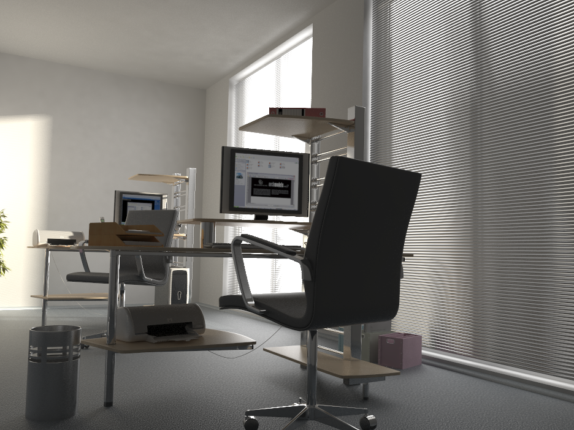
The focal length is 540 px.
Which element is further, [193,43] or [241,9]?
[193,43]

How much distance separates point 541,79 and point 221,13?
318 centimetres

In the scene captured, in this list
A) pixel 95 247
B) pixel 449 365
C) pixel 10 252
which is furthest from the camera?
pixel 10 252

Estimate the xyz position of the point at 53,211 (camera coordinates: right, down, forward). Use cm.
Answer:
(-282, -5, 660)

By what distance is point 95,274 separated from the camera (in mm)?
3842

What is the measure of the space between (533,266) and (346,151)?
1.97 metres

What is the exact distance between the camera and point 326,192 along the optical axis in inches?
71.7

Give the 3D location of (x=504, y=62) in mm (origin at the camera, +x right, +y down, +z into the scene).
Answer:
(1333, -938, 3330)

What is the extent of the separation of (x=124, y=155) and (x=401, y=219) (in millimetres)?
5621

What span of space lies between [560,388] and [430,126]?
191cm

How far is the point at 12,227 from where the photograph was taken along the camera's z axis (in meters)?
6.38

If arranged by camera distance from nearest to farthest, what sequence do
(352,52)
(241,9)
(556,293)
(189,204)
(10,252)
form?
(556,293)
(352,52)
(241,9)
(189,204)
(10,252)

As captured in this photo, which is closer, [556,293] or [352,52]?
[556,293]

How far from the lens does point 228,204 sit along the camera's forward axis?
303 centimetres

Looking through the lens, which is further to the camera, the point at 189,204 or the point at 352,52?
the point at 189,204

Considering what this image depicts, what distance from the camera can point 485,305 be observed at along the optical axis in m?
3.34

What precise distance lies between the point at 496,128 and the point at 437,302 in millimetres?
1218

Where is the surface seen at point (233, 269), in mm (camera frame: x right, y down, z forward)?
(-660, 676, 6692)

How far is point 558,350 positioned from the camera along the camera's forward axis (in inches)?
114

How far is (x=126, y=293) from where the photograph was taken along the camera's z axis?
6973 mm

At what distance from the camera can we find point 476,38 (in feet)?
11.6

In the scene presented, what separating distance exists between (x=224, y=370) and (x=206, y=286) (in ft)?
13.1

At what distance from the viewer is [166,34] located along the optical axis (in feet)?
18.9
